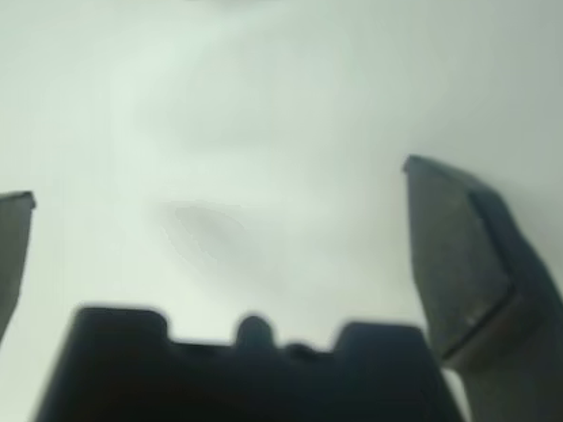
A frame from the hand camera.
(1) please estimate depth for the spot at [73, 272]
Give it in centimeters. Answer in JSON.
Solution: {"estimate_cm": 15.2}
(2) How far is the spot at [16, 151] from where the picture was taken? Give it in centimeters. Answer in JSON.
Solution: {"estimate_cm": 14.6}
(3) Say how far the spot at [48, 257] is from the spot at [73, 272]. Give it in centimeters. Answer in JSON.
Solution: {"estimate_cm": 1.3}
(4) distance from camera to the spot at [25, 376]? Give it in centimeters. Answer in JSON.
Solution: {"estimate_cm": 17.2}
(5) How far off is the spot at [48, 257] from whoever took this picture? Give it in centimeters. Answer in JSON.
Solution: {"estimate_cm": 15.3}
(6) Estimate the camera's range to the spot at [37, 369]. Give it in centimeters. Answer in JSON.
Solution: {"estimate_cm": 16.9}
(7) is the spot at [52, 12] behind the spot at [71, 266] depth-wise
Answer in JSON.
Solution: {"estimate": false}
